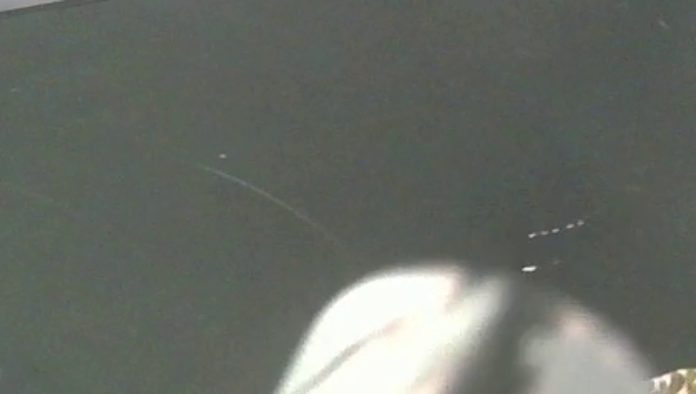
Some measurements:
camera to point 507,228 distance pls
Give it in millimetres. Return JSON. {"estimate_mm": 347}
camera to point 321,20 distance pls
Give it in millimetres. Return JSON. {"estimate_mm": 455}
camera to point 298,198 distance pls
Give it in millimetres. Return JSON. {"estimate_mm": 355}
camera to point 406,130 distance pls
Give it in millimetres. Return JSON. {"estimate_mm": 391}
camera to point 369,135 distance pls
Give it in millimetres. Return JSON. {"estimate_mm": 388}
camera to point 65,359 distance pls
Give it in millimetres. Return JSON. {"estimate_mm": 291}
